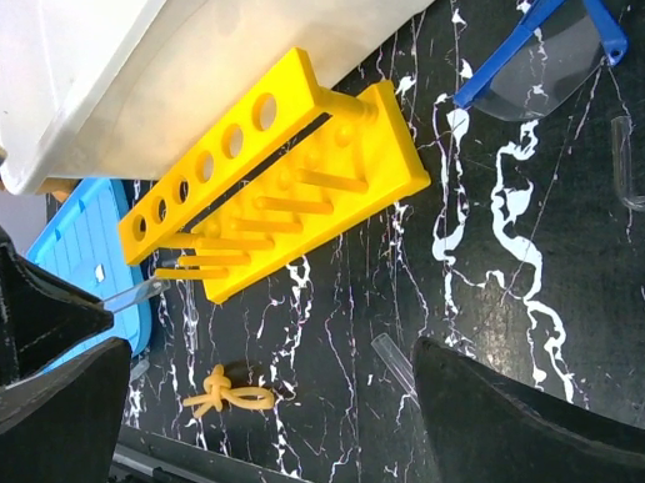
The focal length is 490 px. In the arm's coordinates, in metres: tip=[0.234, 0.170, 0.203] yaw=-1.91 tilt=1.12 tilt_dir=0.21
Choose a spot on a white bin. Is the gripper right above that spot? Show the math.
White bin: at (105, 78)
Spot straight below the gripper: (518, 323)
Offset right in the picture ≈ -0.129 m
Offset up in the picture ≈ 0.128 m
Picture right, in the arm's axes = (cos(yaw), sin(yaw)) = (cos(-1.91), sin(-1.91)) = (-0.333, -0.943)
Picture up, in the arm's axes = (-sin(yaw), cos(yaw)) = (0.943, -0.333)
Move = offset right × picture right + offset up × picture up = -0.129 × (-0.333, -0.943) + 0.128 × (0.943, -0.333) = (0.164, 0.079) m
Target = tip + move = (0.234, 0.170) + (0.164, 0.079) = (0.398, 0.249) m
Distance to move = √(0.164² + 0.079²) = 0.182 m
Lined up (within 0.02 m)? 0.182 ≥ 0.02, so no
